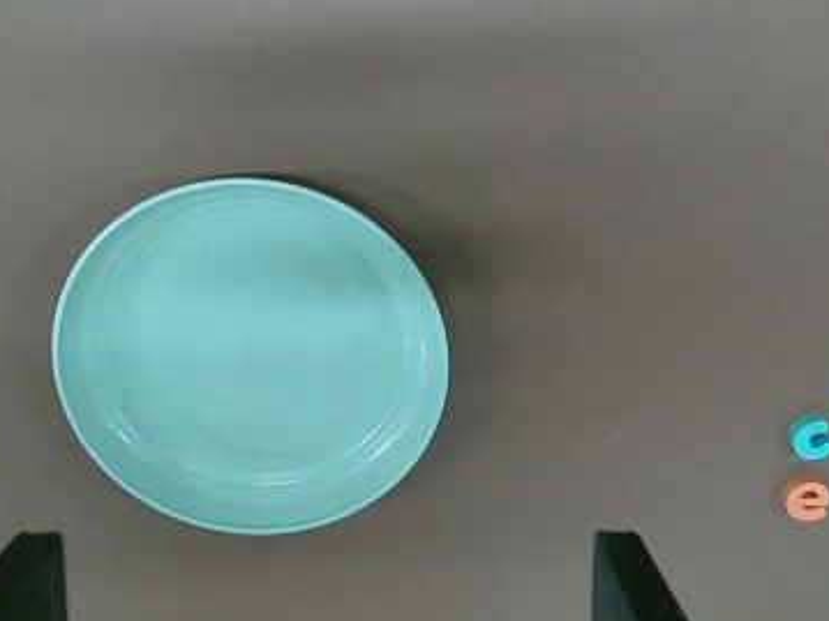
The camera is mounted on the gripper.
The axial distance from the jaws to the green plate seen at x=250, y=354 is 11.9 inches.
To reach the green plate seen at x=250, y=354, the hand has to go left.
